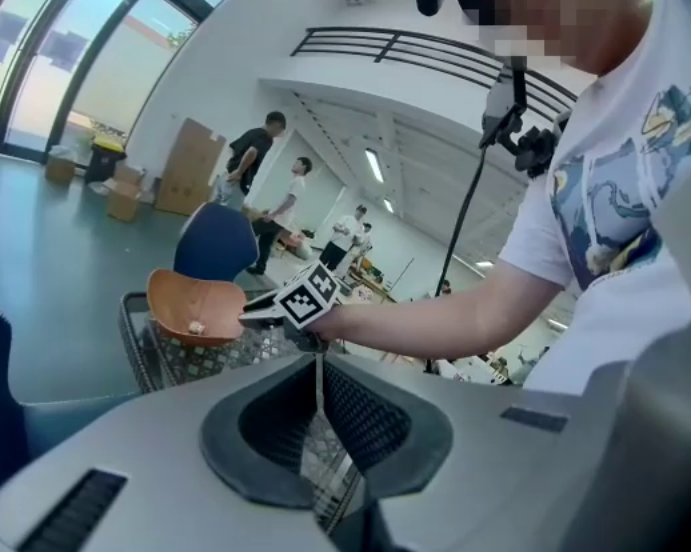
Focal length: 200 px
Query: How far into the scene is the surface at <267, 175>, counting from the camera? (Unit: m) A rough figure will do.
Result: 3.48 m.
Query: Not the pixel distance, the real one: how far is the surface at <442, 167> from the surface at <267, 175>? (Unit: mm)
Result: 3156 mm.
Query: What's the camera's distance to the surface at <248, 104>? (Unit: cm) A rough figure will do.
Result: 225 cm.
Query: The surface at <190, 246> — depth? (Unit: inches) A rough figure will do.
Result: 28 in.
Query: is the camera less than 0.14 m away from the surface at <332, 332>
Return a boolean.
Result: False
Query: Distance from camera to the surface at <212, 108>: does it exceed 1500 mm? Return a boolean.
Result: True
